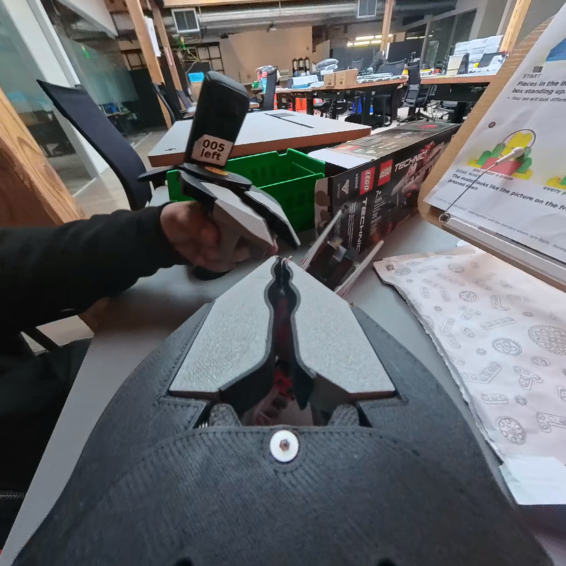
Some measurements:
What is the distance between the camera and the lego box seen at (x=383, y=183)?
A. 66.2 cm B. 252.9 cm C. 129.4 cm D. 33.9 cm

D.

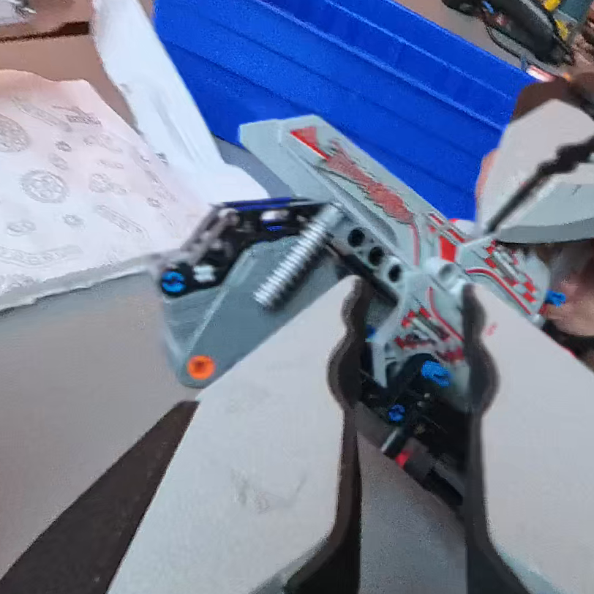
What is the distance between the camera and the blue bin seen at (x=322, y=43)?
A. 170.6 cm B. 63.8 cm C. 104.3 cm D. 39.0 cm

D.

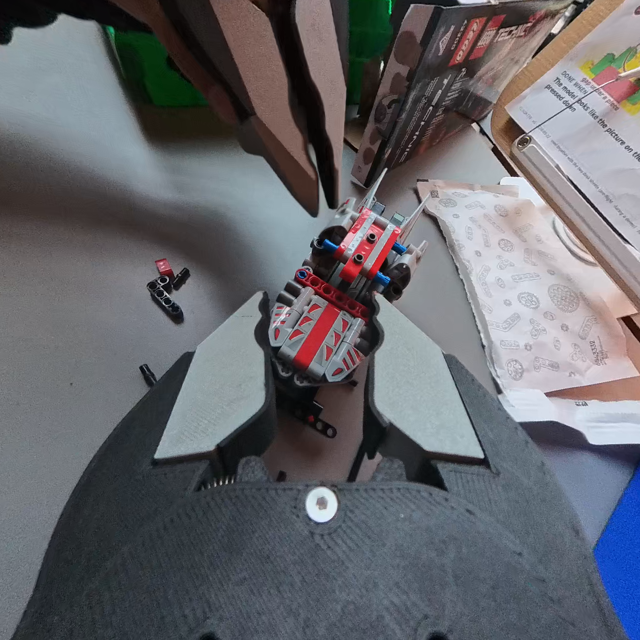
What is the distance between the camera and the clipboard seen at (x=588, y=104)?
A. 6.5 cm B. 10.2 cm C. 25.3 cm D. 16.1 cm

C.

